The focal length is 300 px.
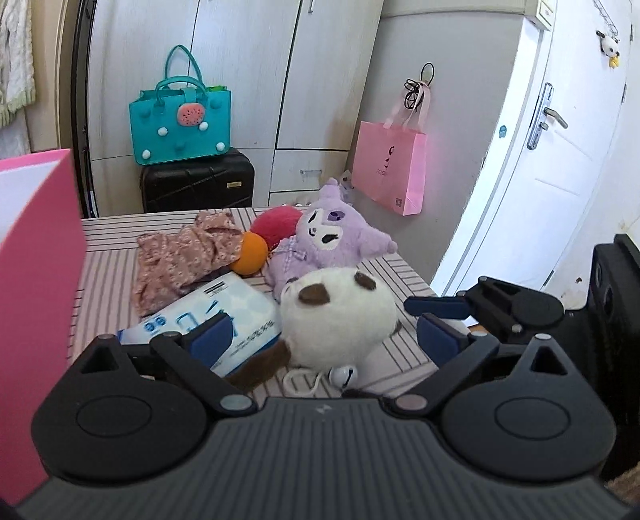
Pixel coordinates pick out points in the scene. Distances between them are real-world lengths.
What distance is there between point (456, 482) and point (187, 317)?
0.689ft

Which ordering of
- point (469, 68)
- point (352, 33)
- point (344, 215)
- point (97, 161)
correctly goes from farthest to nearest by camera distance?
1. point (352, 33)
2. point (97, 161)
3. point (469, 68)
4. point (344, 215)

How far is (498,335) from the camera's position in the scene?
171 millimetres

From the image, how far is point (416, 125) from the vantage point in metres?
0.876

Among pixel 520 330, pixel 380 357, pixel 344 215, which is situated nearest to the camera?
pixel 520 330

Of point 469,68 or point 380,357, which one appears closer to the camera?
point 380,357

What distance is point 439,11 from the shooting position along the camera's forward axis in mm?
711

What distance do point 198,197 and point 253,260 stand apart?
0.664 m

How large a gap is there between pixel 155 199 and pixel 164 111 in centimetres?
25.8

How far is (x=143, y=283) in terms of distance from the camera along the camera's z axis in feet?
0.688

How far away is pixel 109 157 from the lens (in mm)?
803

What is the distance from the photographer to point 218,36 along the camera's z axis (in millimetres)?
754

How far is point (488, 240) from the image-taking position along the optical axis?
0.880 meters

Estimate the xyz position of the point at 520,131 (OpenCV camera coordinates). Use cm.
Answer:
(55.5, -32.3, 65.8)

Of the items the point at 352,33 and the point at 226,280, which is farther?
the point at 352,33

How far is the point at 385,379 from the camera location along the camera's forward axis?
212mm

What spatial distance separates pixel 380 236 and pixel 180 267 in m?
0.160

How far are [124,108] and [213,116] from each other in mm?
342

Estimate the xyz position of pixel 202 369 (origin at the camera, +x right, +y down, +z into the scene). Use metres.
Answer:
(-0.034, 0.035, 0.075)

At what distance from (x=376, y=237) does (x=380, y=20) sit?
1.239 m

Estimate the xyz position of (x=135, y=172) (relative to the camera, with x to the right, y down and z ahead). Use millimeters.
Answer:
(-660, -263, 881)

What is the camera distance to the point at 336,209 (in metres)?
0.260
